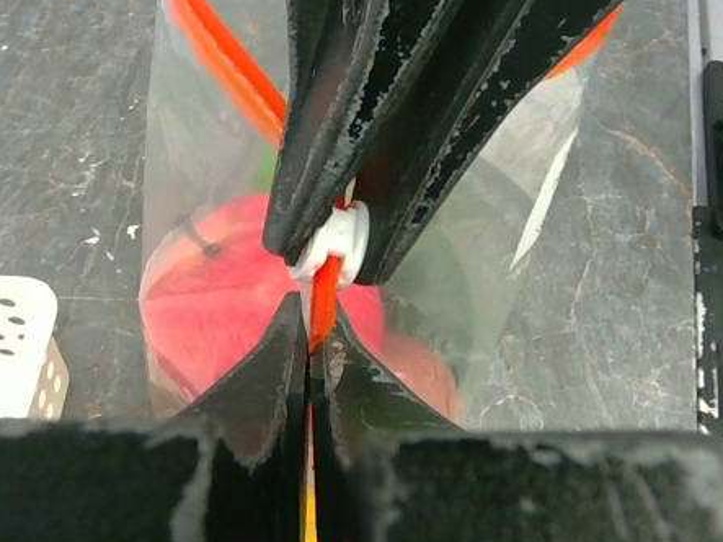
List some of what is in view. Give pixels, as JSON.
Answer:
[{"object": "clear bag", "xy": [198, 157]}]

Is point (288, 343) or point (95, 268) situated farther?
point (95, 268)

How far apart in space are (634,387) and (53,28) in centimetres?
50.8

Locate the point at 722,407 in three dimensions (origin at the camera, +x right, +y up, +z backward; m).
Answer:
(0.202, -0.076, -0.375)

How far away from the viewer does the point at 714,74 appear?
0.539m

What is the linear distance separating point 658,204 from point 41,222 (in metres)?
0.419

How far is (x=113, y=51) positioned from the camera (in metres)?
0.493

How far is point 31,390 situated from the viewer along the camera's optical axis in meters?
0.250

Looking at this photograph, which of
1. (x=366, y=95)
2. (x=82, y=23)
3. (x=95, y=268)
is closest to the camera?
(x=366, y=95)

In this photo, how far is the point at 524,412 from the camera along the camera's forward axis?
360 millimetres

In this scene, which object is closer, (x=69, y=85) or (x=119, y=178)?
(x=119, y=178)

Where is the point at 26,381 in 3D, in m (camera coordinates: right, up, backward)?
(-0.135, -0.044, -0.251)

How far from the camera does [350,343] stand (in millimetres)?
109

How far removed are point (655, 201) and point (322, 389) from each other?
1.419 ft

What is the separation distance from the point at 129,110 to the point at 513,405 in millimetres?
334

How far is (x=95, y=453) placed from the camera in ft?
0.107

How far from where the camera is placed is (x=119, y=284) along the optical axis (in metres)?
0.374

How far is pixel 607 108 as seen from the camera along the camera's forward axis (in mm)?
513
